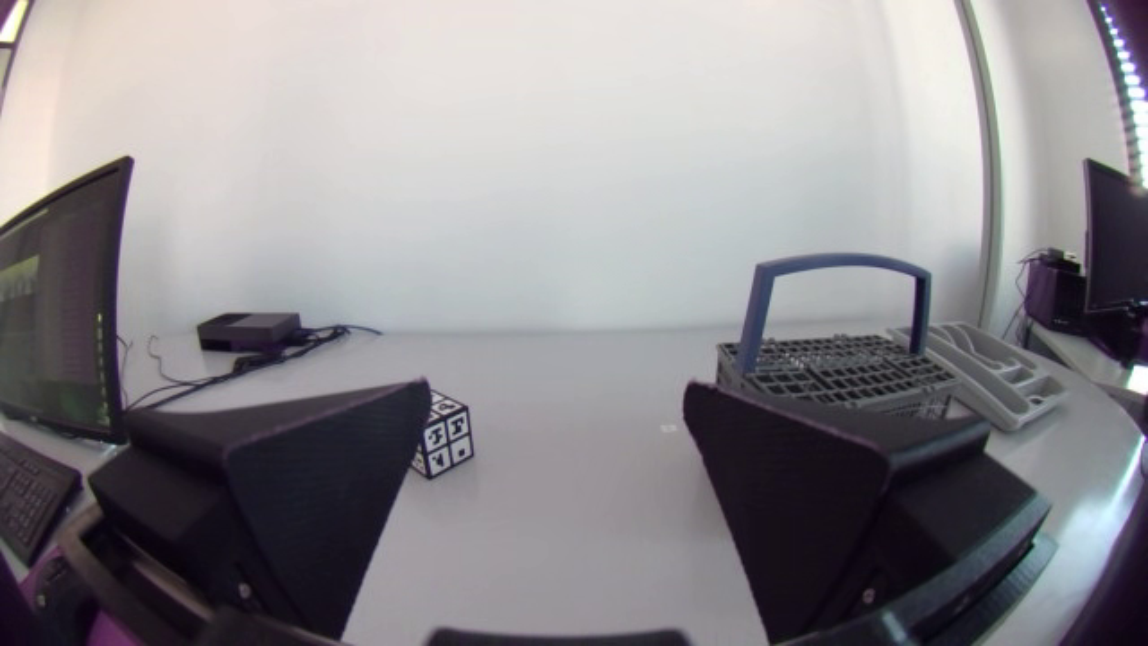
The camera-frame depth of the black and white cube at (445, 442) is 36 centimeters.
